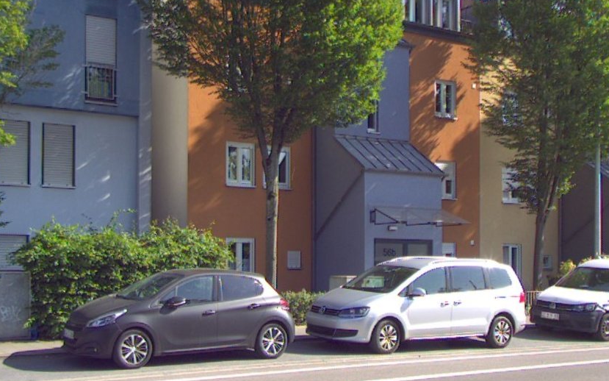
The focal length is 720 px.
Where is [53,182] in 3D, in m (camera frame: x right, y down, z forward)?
(-6.25, -0.22, 17.54)

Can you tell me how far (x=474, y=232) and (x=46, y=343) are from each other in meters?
18.0

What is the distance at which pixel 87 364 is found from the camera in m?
10.5

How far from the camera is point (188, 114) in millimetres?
20642

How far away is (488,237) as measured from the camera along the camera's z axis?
2686cm

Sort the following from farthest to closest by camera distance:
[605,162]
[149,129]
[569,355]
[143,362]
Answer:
[605,162]
[149,129]
[569,355]
[143,362]

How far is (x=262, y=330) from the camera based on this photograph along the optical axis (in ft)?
40.0

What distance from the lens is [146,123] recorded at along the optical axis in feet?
61.9

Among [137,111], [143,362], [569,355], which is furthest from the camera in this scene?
[137,111]

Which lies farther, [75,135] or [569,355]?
[75,135]

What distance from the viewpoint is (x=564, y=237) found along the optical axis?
2850cm

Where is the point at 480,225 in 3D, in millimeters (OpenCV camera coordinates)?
(6163, 1241, 26654)

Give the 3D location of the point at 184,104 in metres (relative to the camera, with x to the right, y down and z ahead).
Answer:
(-3.46, -2.34, 20.64)

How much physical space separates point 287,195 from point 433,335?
7.96 m

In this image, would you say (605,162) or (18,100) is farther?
(605,162)

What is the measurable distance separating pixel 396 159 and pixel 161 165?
701cm

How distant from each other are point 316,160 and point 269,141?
14.1ft

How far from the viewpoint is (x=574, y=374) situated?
9.77 m

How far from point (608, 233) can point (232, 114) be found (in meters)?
15.8

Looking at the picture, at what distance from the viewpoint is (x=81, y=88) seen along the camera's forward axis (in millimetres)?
17932

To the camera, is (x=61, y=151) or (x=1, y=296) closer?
(x=1, y=296)

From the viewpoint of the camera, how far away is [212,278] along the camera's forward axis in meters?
11.9

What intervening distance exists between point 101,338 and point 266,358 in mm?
2770
